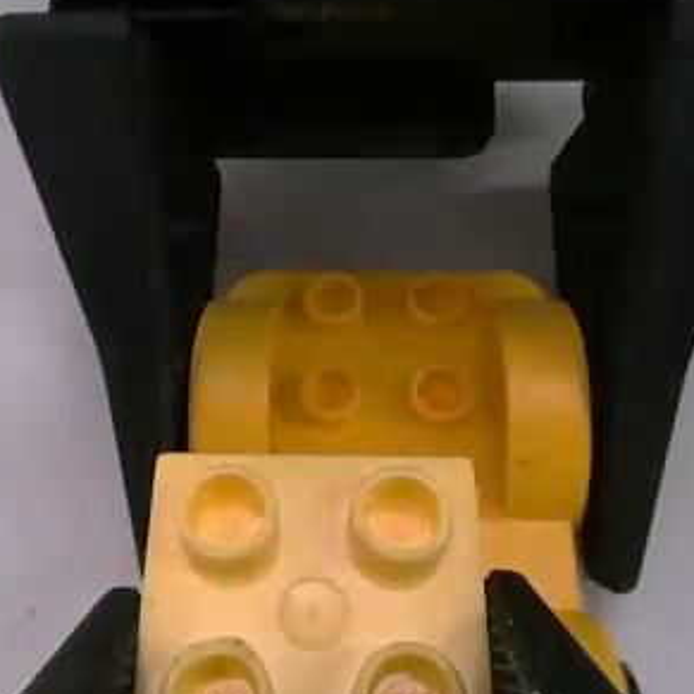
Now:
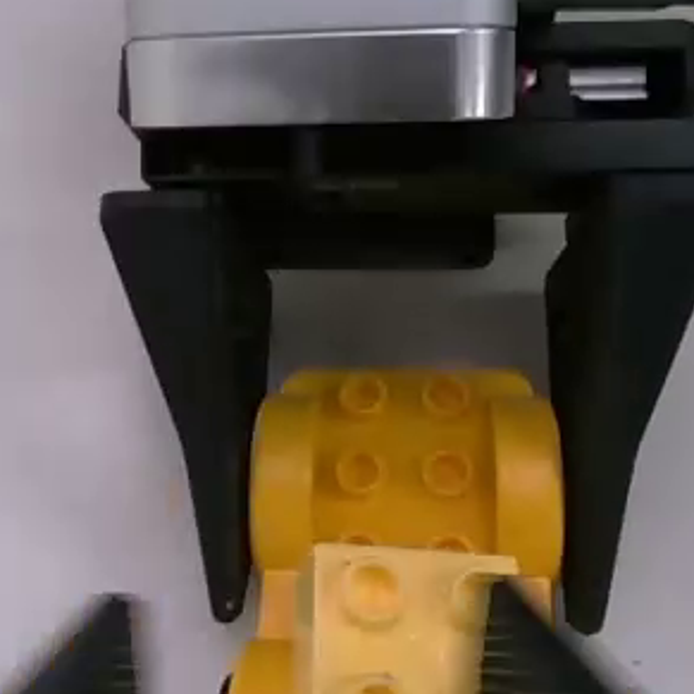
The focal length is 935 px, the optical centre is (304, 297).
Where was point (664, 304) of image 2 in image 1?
moved
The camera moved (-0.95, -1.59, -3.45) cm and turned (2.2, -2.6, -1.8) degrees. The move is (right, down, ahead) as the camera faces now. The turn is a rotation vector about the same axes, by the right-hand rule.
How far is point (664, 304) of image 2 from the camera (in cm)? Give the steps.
Match in image 1: it moved, so can't triangulate
Depth ≈ 14.8 cm
